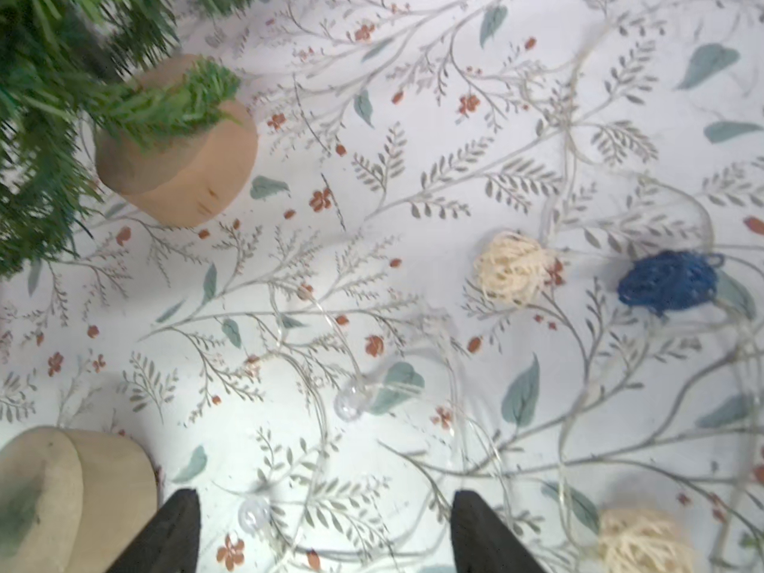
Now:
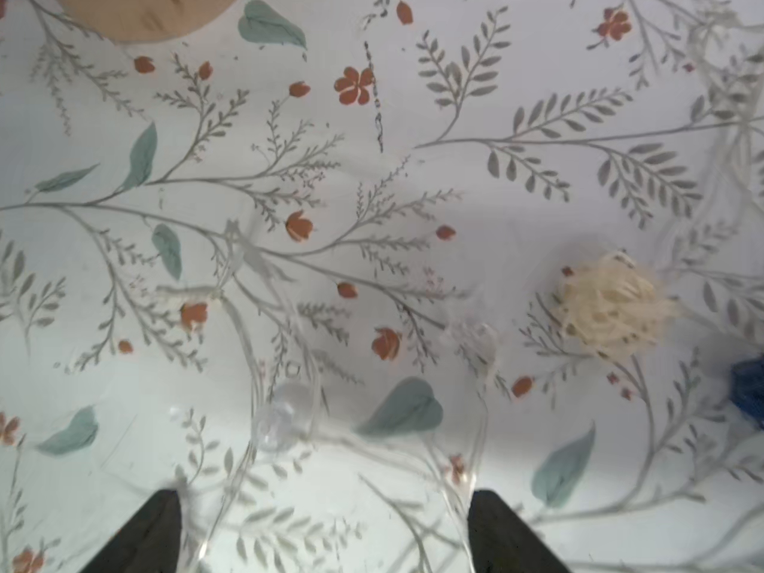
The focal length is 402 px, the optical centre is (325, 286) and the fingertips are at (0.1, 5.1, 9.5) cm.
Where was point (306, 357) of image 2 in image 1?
[325, 371]
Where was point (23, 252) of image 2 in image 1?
[153, 361]
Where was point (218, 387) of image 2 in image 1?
[275, 408]
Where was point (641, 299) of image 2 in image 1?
[523, 255]
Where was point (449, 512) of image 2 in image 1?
[446, 451]
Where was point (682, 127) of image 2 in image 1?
[533, 142]
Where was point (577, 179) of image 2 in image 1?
[472, 200]
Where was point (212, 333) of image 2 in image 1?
[265, 374]
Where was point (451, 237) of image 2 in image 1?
[400, 264]
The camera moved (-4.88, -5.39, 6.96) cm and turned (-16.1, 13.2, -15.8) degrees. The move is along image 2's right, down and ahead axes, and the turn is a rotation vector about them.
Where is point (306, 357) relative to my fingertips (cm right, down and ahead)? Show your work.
Match in image 1: (325, 371)
Lens distortion: small
Corrected for the turn = (325, 371) rotated by (16.1, -13.2, 15.8) degrees = (224, 242)
Disparity in y = 242 - 357 = -115 px
Pixels from centre = 242 - 286 = -44 px
Depth = (focal length * move down - pixels from centre * move ahead) / disparity = (402 * (-5.39) - (-44) * 6.96) / (-115) = (-2166.78 - (-306.24)) / (-115) = -1860.54 / (-115) = 16.2 cm
Right of the camera ~ -0.8 cm
Down from the camera ~ 2.6 cm
Offset = (right, down, depth) - fingertips = (-0.8, 2.6, 16.2) - (0.1, 5.1, 9.5) = (-0.9, -2.5, 6.7) cm
Between the fingers? no
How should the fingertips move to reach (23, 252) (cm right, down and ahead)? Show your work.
Match in image 1: (153, 361)
Lens distortion: small, but non-square pixels can throw off triangulation
Estimated depth ~ 17.1 cm
Right of the camera = (x - centre x) * depth / focal length = (23 - 325) * 17.1 / 402 = -12.8 cm
Down from the camera = (y - centre y) * depth / focal length = (252 - 286) * 17.1 / 402 = -1.4 cm
Offset = (right, down, depth) - fingertips = (-12.8, -1.4, 17.1) - (0.1, 5.1, 9.5) = (-12.9, -6.5, 7.6) cm
Between the fingers? no
